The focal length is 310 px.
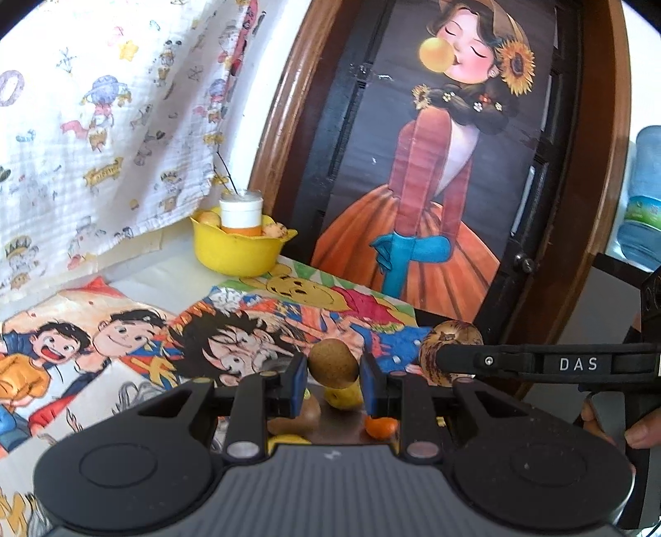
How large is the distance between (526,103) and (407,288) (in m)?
0.79

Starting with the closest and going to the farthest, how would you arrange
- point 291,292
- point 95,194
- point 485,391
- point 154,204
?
point 485,391, point 95,194, point 154,204, point 291,292

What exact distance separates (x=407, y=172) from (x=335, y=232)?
0.955 ft

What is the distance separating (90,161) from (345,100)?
0.77 metres

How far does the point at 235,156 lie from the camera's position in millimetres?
660

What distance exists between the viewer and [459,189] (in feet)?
2.85

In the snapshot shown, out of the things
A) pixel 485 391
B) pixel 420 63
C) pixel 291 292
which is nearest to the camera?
pixel 485 391

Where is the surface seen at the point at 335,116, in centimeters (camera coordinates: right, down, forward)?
(0.4, -50.9, 82.3)

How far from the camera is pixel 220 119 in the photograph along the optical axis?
51.8 cm

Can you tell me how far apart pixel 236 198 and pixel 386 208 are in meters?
0.51

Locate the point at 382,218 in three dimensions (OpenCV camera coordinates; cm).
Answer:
(14.8, -20.5, 91.4)

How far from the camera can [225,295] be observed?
1.609ft

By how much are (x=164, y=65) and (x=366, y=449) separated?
439 millimetres

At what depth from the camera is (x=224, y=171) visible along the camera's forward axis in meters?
0.58

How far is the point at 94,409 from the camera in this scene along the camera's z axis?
19.5 centimetres

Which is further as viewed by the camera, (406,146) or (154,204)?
(406,146)

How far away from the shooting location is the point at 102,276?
0.38 m

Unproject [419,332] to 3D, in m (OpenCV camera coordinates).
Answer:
(0.140, 0.075, 0.482)

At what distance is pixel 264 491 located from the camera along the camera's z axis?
0.153 ft

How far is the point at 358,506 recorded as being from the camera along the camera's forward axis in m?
0.04

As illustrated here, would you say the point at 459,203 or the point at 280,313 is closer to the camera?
the point at 280,313

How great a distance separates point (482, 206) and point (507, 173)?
0.491 feet

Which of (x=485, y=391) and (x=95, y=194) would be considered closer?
(x=485, y=391)
